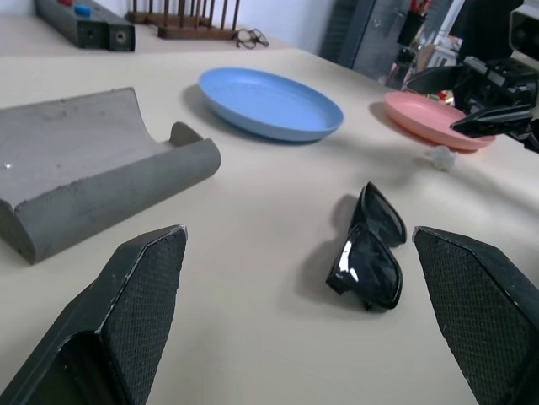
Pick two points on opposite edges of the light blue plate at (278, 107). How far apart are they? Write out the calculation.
Actual span: about 18.6 cm
Edge pixels: (199, 84), (339, 126)
Span in the image = sqrt((339 - 199)^2 + (126 - 84)^2) = 146 px
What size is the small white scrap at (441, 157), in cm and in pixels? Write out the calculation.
Actual span: about 3.6 cm
Edge pixels: (429, 150), (453, 164)
Span in the image = sqrt((453 - 429)^2 + (164 - 150)^2) = 28 px
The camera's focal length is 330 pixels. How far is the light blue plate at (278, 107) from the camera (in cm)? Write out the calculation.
Depth = focal length * actual span / span in the image = 330 * 18.6 / 146 = 42.0 cm
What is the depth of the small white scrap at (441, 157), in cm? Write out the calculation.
Depth = focal length * actual span / span in the image = 330 * 3.6 / 28 = 42.4 cm
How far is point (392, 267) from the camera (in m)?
0.23
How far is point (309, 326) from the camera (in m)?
0.19
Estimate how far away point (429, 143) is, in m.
0.51
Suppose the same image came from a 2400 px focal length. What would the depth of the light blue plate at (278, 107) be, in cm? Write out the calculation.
Depth = focal length * actual span / span in the image = 2400 * 18.6 / 146 = 305.8 cm
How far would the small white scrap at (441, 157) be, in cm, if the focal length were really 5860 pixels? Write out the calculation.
Depth = focal length * actual span / span in the image = 5860 * 3.6 / 28 = 753.4 cm
